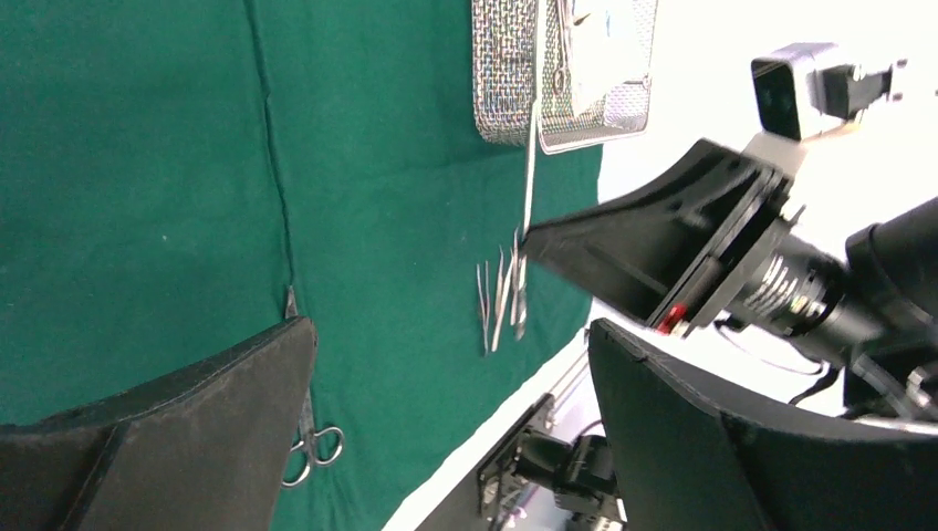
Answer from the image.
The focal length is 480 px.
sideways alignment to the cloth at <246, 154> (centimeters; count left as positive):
+11.1
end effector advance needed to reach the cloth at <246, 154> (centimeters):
12.2
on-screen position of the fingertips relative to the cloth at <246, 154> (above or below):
below
